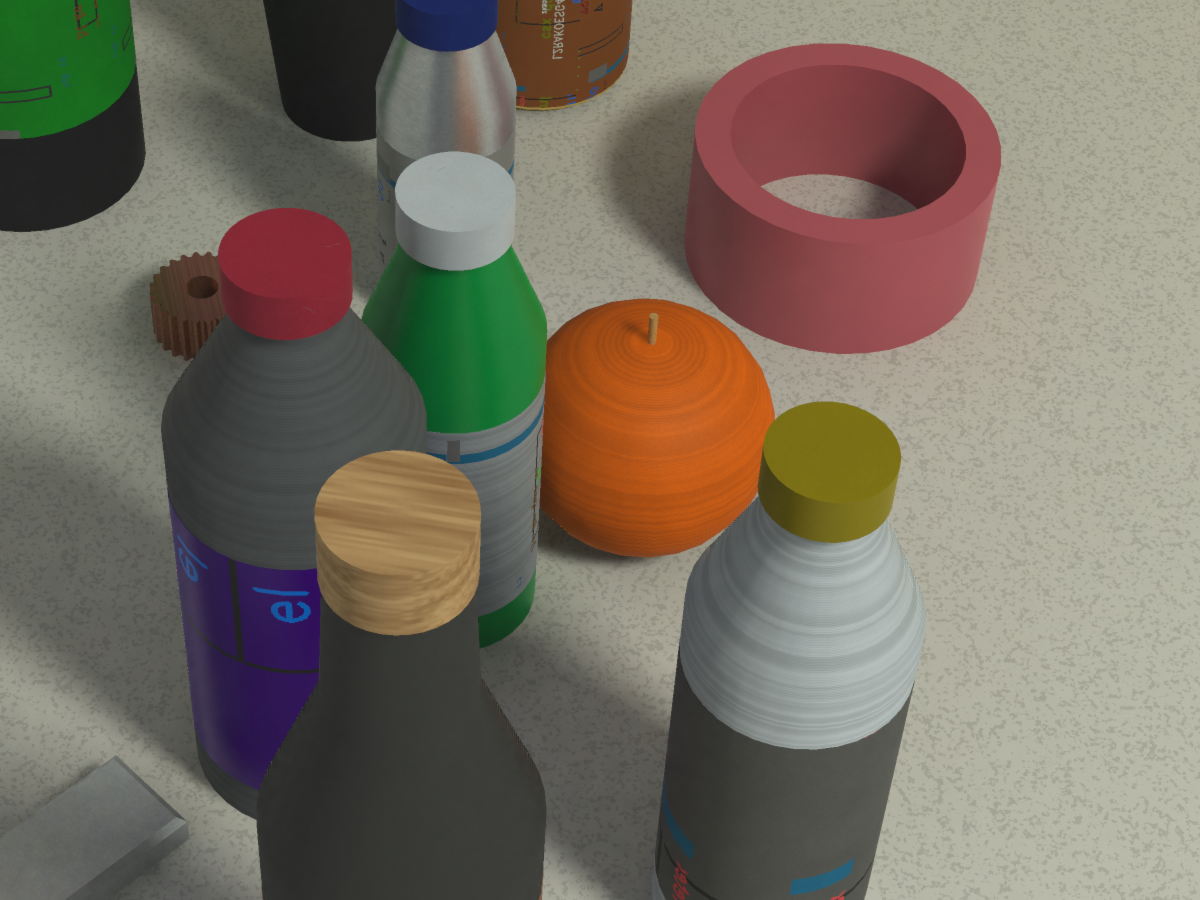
<question>depth of the bottle at (472,358)
In mm, please. Roughly is fine. Use a full sentence.</question>
<answer>From the lens, the bottle at (472,358) is about 650 mm away.</answer>
<question>Tell me the distance from the viewpoint to pixel (321,568). In mm, please. Roughly is fine. Use a full sentence.</question>
<answer>Looking through the camera, pixel (321,568) is about 464 mm away.</answer>
<question>Along the viewing direction, how far away is pixel (200,642)? In mm, please. Roughly is fine. Use a full sentence.</question>
<answer>The estimated depth of pixel (200,642) from the camera is 648 mm.</answer>
<question>Of the two, pixel (57,888) and pixel (299,112), which is closest to the camera? Use a full sentence.</question>
<answer>Pixel (57,888) and pixel (299,112) differ in depth, and the closer of them is pixel (57,888).</answer>
<question>Could you tell me how far apart pixel (57,888) and the bottle at (472,358) really are? In mm, please. Roughly is fine. Use a full sentence.</question>
<answer>Pixel (57,888) and the bottle at (472,358) sit about 174 mm from each other.</answer>
